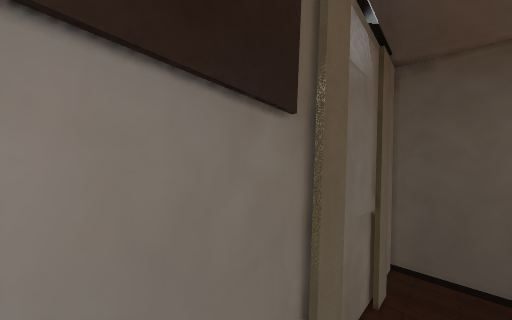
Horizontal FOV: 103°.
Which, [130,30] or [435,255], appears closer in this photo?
[130,30]

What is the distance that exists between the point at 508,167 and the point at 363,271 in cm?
205.6

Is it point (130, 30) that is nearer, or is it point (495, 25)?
point (130, 30)

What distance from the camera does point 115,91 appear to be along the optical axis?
0.51 metres

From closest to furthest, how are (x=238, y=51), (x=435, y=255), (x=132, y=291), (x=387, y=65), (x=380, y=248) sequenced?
(x=132, y=291) → (x=238, y=51) → (x=380, y=248) → (x=387, y=65) → (x=435, y=255)

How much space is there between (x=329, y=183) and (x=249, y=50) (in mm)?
835

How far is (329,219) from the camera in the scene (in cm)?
120.8

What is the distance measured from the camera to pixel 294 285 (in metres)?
1.12

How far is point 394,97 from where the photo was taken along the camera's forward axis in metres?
3.09

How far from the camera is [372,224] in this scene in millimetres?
2266

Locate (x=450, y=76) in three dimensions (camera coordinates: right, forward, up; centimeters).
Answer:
(253.9, 267.8, 109.0)

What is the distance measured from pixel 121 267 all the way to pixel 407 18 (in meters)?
3.04

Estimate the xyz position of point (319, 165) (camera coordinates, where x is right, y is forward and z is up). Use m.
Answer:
(0.356, 1.150, -0.031)

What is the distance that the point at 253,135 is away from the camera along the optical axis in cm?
87.8

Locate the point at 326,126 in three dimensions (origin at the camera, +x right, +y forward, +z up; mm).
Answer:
(402, 1170, 191)

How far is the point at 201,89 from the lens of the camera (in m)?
0.69

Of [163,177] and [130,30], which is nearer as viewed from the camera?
[130,30]

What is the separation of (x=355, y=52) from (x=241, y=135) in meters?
1.48

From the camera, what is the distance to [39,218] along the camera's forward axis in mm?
420

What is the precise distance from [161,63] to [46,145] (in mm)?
342

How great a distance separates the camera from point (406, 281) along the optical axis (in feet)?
8.76

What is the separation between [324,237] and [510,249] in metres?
2.70

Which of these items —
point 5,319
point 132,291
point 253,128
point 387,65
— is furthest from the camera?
point 387,65
